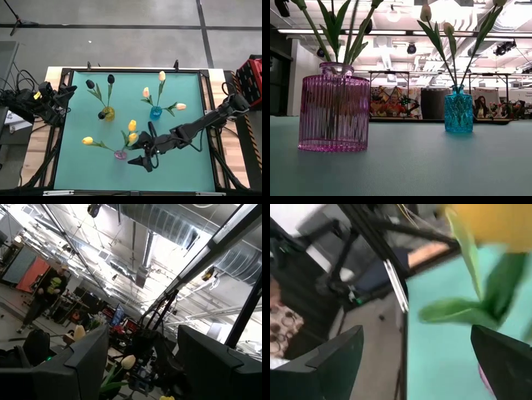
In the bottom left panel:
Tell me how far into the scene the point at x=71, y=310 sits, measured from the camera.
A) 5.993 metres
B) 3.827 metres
A
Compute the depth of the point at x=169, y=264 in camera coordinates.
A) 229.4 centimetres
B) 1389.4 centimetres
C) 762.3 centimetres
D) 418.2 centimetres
D
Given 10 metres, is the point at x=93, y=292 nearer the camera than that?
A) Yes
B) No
A
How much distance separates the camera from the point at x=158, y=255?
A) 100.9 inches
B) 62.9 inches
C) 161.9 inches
C
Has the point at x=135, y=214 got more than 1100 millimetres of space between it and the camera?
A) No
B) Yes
B
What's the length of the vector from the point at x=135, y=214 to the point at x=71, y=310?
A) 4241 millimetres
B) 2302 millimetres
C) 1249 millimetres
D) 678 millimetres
A
